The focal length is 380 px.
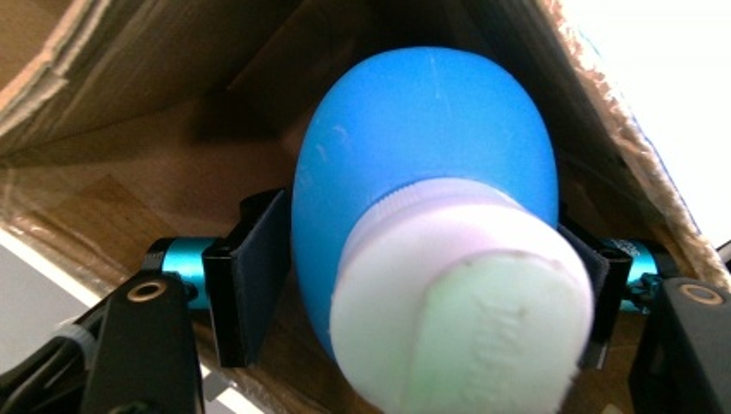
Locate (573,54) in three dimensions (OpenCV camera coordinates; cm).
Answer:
(3.4, -2.5, 6.1)

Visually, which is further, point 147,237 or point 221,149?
point 221,149

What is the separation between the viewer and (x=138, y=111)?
11.5cm

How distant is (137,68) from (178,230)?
41 mm

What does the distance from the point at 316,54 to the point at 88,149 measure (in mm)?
147

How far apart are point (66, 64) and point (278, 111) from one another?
6.62 inches

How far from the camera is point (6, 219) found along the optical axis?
2.63 inches

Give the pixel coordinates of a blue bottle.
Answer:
(423, 156)

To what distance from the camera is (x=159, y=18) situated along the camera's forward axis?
8.0cm

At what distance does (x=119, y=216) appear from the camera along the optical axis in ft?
0.28

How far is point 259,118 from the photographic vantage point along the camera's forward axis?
0.22 metres

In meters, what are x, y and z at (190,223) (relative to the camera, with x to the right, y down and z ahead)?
(-0.047, 0.004, 0.099)

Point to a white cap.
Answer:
[457, 302]

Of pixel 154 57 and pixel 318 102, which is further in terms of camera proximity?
pixel 318 102

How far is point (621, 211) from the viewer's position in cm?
8.6

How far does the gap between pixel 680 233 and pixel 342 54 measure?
0.18m

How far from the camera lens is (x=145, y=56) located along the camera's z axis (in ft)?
0.29

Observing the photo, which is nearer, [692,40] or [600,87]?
[600,87]

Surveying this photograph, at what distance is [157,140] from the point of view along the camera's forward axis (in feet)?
0.39
